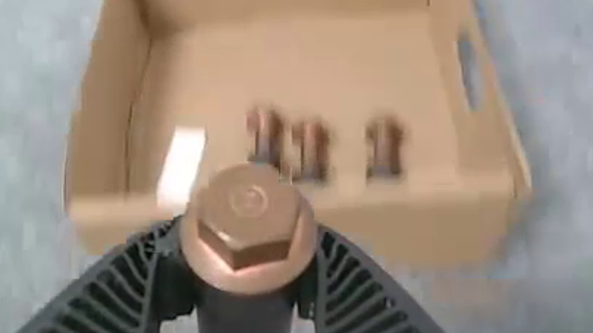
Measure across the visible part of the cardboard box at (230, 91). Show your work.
Physical size: about 19.8 cm
Edge pixels: (81, 91), (499, 91)
Apparent size = 499 - 81 = 418 px
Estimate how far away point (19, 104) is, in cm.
40.4
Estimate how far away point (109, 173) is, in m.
0.337
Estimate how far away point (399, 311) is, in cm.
9.8
